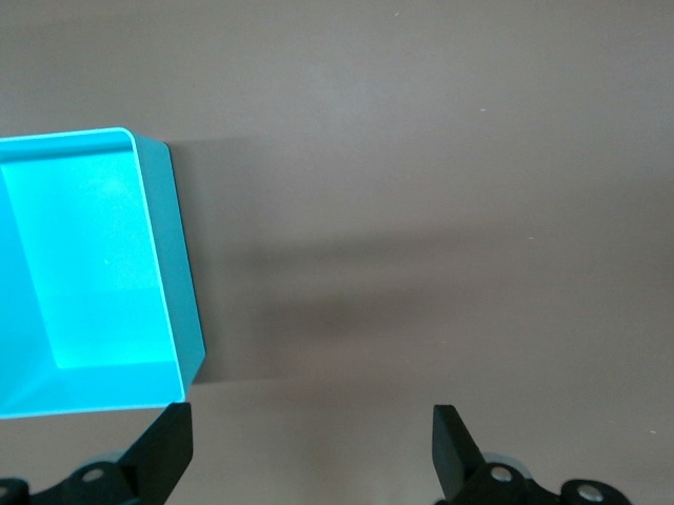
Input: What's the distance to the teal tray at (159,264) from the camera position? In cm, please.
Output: About 46.5 cm.
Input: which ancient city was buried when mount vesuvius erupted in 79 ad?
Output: pompeii
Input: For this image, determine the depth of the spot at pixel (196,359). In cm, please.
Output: I'd estimate 55.6 cm.
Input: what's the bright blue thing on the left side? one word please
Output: bin
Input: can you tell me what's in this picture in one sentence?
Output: an empty bright blue container sits at the left on a plain grey surface, with two black gripper fingers poking in from the bottom edge.
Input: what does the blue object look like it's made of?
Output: it looks like it's made of plastic.
